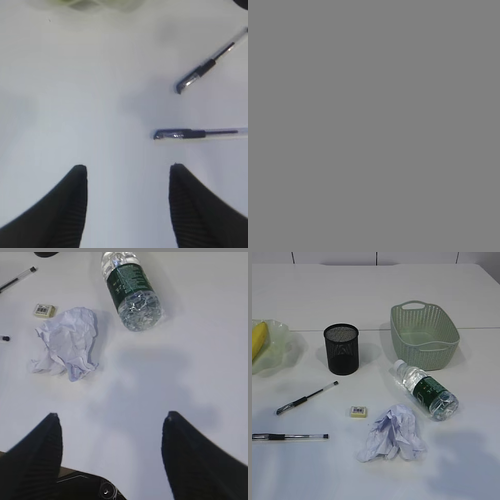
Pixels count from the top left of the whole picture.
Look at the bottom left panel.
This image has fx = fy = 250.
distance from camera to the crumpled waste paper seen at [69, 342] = 0.349 meters
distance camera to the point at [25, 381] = 0.410 meters
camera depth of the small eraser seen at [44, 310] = 0.429 meters
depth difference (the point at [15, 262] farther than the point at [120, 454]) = 0.164 meters
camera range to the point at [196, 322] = 0.365 meters
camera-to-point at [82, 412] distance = 0.368 meters
